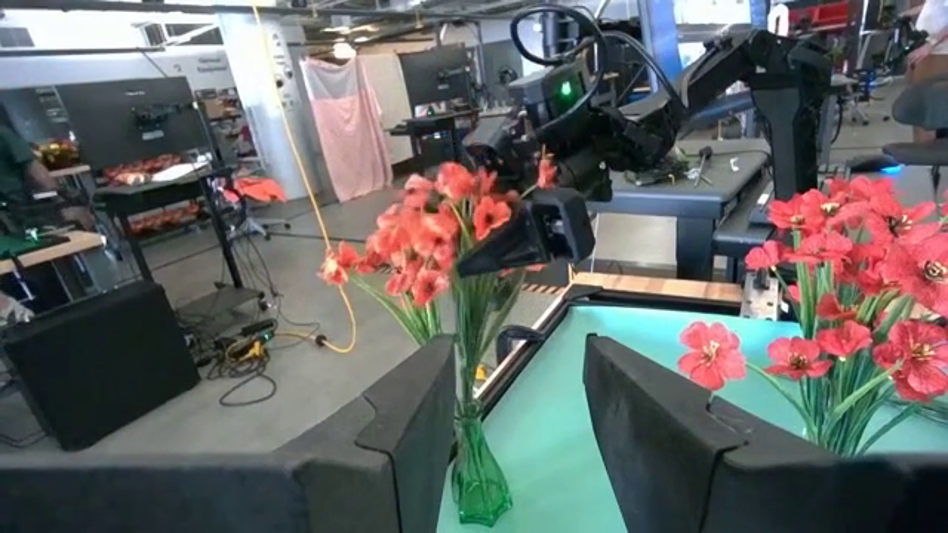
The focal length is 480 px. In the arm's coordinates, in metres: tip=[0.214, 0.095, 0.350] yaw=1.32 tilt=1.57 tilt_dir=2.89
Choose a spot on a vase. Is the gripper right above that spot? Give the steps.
Vase: at (479, 481)
Where the gripper would land: below the image
Offset right in the image ≈ -0.050 m
Offset up in the image ≈ 0.289 m
Image right, in the arm's axes = (cos(yaw), sin(yaw)) = (cos(1.32), sin(1.32)) = (0.248, 0.969)
Image up, in the arm's axes = (-sin(yaw), cos(yaw)) = (-0.969, 0.248)
Move = offset right · image right + offset up · image up = -0.050 · (0.248, 0.969) + 0.289 · (-0.969, 0.248) = (-0.292, 0.023) m
New position = tip + move = (0.214, 0.095) + (-0.292, 0.023) = (-0.078, 0.118) m
Length of the move = √((-0.292)² + 0.023²) = 0.293 m
Lined up (within 0.02 m)? 0.293 ≥ 0.02, so no
